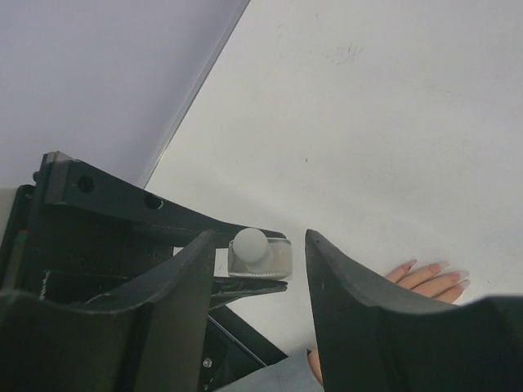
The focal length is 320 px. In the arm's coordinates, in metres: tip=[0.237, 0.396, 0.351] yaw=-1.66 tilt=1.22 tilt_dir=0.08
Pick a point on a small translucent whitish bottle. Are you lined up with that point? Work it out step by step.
Small translucent whitish bottle: at (257, 256)
Going straight down, the gripper lands at: (276, 244)
Gap right in the image ≈ -0.007 m
Gap up in the image ≈ -0.007 m
Image right, in the arm's axes = (cos(yaw), sin(yaw)) = (cos(-1.66), sin(-1.66)) = (-0.089, -0.996)
Image up, in the arm's axes = (-sin(yaw), cos(yaw)) = (0.996, -0.089)
Move = gap right * image right + gap up * image up = -0.007 * (-0.089, -0.996) + (-0.007) * (0.996, -0.089) = (-0.006, 0.008) m
Goal = tip + move = (0.237, 0.396) + (-0.006, 0.008) = (0.231, 0.404) m
Distance to move = sqrt((-0.006)^2 + 0.008^2) = 0.010 m
Lined up (within 0.02 m)? 0.010 < 0.02, so yes
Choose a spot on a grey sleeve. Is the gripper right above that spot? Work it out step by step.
Grey sleeve: at (291, 375)
Going straight down, the gripper lands at: (276, 244)
Gap right in the image ≈ -0.091 m (measured parallel to the ground, though from here the point appears right of the landing spot)
Gap up in the image ≈ -0.120 m
Image right, in the arm's axes = (cos(yaw), sin(yaw)) = (cos(-1.66), sin(-1.66)) = (-0.089, -0.996)
Image up, in the arm's axes = (-sin(yaw), cos(yaw)) = (0.996, -0.089)
Move = gap right * image right + gap up * image up = -0.091 * (-0.089, -0.996) + (-0.120) * (0.996, -0.089) = (-0.111, 0.101) m
Goal = tip + move = (0.237, 0.396) + (-0.111, 0.101) = (0.126, 0.497) m
Distance to move = sqrt((-0.111)^2 + 0.101^2) = 0.150 m
Lined up (within 0.02 m)? 0.150 >= 0.02, so no
